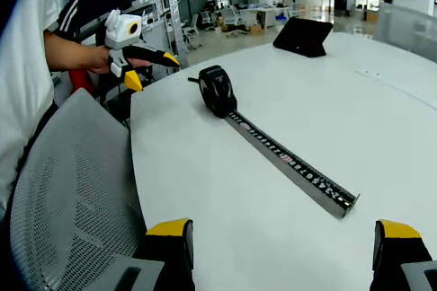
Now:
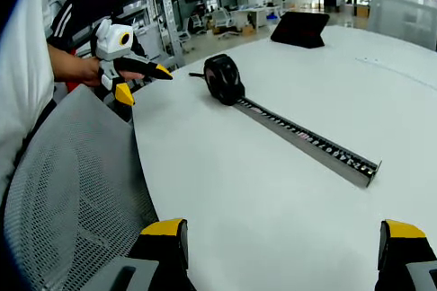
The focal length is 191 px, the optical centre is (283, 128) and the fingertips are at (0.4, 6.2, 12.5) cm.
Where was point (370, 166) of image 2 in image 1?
[348, 197]
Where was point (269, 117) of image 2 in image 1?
[256, 135]
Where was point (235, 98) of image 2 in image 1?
[227, 110]
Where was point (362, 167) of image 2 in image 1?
[340, 198]
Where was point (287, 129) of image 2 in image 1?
[272, 150]
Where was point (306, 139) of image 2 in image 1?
[288, 163]
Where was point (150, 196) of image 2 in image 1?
[139, 201]
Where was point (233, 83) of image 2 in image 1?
[225, 96]
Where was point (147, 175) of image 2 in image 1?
[138, 182]
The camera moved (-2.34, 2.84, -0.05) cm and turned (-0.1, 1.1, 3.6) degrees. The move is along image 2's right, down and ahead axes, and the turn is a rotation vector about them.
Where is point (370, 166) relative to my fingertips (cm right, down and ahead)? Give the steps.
Same point in image 1: (348, 197)
Lens distortion: too large to triangulate
Estimated depth ≈ 19.0 cm
Right of the camera ≈ 9.4 cm
Down from the camera ≈ 4.1 cm
Offset = (right, down, depth) - fingertips = (9.4, 4.1, 19.0) - (0.4, 6.2, 12.5) = (9.0, -2.1, 6.5) cm
Between the fingers? no
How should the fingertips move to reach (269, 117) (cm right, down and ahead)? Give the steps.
Same point in image 1: (256, 135)
Lens distortion: small
Corrected for the turn = (256, 135) rotated by (0.1, -1.1, -3.6) degrees = (253, 136)
Disparity in y = 136 - 117 = 19 px
Pixels from centre = 136 - 128 = 8 px
Depth = (focal length · move down - pixels from centre · move ahead) / disparity = (191 · 2.84 - 8 · (-0.05)) / 19 = (542.44 - (-0.4)) / 19 = 542.84 / 19 = 28.6 cm
Right of the camera = (x - centre x) · depth / focal length = (269 - 283) · 28.6 / 191 = -2.1 cm
Down from the camera = (y - centre y) · depth / focal length = (117 - 128) · 28.6 / 191 = -1.6 cm
Offset = (right, down, depth) - fingertips = (-2.1, -1.6, 28.6) - (0.4, 6.2, 12.5) = (-2.5, -7.8, 16.1) cm
Between the fingers? no
